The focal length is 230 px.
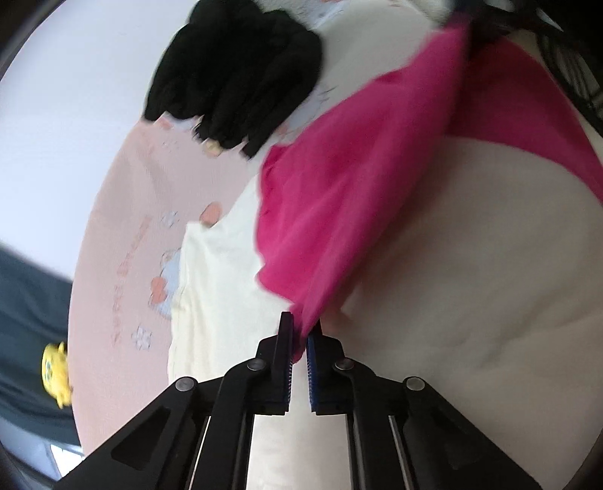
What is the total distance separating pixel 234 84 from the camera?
23.1cm

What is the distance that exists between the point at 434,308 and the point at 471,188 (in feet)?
0.185

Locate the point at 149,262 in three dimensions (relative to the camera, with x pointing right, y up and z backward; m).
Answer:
(-0.345, -0.019, -0.454)

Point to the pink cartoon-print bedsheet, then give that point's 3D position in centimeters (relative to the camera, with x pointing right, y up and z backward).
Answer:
[124,225], at (-43.2, 7.0, -45.3)

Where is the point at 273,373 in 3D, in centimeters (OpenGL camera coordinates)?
(-0.8, -3.9, -6.8)

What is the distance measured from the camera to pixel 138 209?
0.463 meters

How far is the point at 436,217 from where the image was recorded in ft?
0.300

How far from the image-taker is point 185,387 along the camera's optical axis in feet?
0.177

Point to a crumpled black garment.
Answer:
(237, 71)

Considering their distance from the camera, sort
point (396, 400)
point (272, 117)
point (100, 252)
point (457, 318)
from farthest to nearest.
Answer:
1. point (100, 252)
2. point (272, 117)
3. point (457, 318)
4. point (396, 400)

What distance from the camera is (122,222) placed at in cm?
45.2

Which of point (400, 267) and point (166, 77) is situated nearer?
point (400, 267)

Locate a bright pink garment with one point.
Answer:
(361,177)

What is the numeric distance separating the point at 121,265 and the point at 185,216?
20.9 cm

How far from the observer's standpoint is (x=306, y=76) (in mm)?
224

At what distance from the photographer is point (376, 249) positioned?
112mm

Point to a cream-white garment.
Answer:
[214,298]

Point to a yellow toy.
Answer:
[57,373]

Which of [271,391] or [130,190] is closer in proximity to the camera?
[271,391]

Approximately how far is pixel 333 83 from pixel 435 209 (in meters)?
0.202

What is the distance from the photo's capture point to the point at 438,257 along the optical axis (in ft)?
0.292

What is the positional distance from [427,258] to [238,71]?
29.7cm
